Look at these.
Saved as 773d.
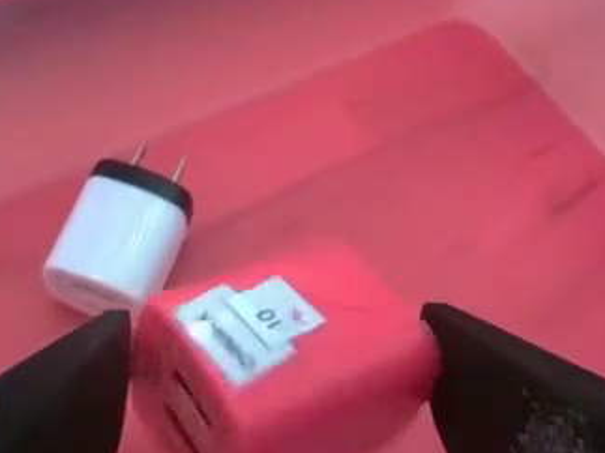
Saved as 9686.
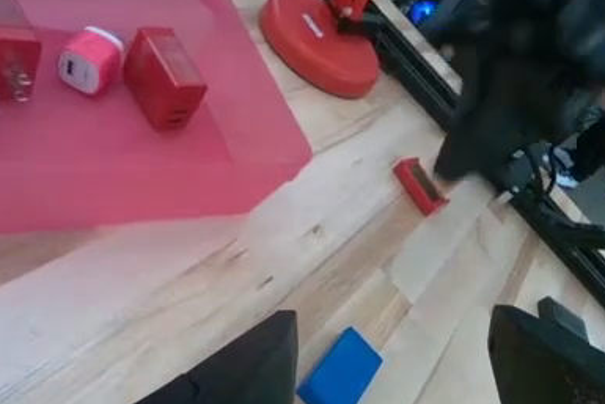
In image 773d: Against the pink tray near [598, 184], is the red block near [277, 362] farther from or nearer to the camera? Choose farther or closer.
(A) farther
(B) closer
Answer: B
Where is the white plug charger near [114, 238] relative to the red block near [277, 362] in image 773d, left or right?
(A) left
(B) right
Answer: A
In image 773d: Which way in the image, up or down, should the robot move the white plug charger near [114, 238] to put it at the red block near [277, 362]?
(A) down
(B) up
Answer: A
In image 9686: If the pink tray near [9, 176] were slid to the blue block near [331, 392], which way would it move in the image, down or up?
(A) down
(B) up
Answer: A
